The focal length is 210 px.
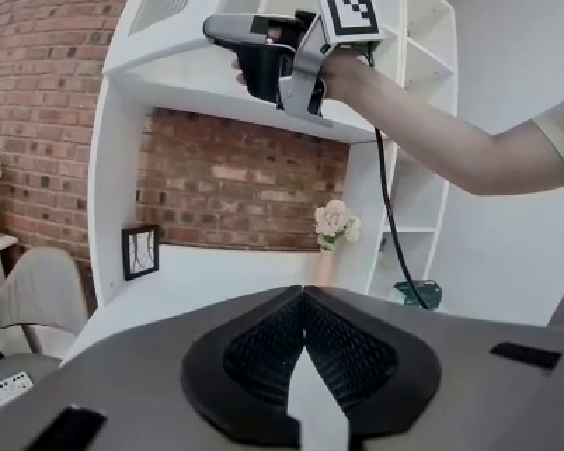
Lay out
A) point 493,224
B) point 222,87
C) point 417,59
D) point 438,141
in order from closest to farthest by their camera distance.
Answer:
point 438,141
point 222,87
point 417,59
point 493,224

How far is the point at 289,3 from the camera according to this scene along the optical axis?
0.37 metres

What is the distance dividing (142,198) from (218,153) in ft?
1.00

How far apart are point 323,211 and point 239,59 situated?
499mm

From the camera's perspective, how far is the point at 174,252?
675 millimetres

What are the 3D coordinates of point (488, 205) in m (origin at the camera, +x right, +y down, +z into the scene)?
(0.897, -0.042, 0.679)

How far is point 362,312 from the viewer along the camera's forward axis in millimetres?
85

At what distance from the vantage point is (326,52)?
15.5cm

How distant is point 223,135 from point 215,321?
2.288 ft

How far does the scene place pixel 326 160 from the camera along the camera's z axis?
79.2 centimetres

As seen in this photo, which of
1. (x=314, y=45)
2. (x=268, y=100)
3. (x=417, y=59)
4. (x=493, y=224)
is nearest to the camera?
(x=314, y=45)

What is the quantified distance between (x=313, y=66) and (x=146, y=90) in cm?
42.1

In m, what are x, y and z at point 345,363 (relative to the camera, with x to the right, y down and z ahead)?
(0.025, 0.059, 0.082)

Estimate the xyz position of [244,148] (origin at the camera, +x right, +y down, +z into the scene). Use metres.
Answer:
(-0.134, -0.264, 0.700)

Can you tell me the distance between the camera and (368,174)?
0.62m

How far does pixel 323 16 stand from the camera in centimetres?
13.6

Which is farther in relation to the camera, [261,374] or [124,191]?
[124,191]

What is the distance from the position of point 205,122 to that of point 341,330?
2.397ft

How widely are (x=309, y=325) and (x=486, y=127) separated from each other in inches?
45.66

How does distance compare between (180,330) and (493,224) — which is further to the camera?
(493,224)

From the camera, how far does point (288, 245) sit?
2.820 ft

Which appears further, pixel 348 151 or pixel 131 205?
pixel 348 151

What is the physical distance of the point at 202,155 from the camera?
67.3 centimetres
